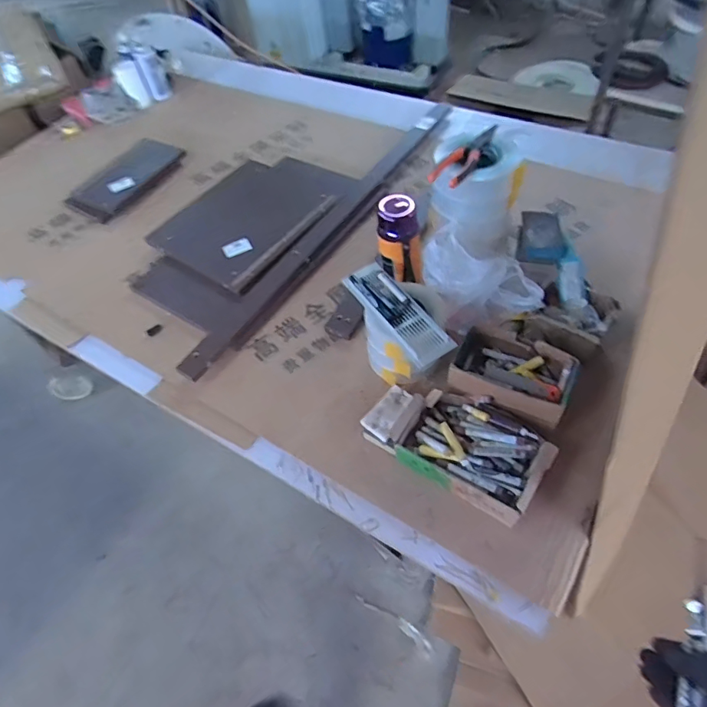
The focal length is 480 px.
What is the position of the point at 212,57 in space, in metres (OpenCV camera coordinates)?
(-0.532, -1.120, 1.829)

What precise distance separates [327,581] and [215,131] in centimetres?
147.5

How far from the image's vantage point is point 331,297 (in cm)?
106.6

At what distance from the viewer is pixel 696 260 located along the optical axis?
0.727m

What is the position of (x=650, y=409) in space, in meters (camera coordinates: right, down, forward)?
(0.598, 0.112, 0.974)

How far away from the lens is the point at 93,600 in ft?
4.373

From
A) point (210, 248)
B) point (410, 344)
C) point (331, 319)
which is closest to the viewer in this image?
point (410, 344)

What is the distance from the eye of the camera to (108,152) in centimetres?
166.8

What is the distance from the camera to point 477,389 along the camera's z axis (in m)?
0.824

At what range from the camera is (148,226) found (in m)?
1.234

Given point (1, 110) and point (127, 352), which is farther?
point (1, 110)

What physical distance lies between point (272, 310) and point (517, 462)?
1.932 ft

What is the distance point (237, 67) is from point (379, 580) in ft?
6.066

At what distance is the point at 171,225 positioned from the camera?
121.9 cm

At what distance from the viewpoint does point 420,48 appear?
7.974 feet

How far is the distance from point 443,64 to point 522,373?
2166mm

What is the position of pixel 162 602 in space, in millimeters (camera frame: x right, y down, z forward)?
(-510, 667, 1297)

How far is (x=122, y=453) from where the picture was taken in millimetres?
1595

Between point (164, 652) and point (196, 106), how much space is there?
5.396 ft

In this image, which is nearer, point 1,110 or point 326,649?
point 326,649

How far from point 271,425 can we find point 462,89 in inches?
78.79

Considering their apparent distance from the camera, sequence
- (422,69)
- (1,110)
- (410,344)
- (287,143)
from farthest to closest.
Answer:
(422,69) → (1,110) → (287,143) → (410,344)

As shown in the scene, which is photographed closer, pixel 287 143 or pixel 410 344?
pixel 410 344
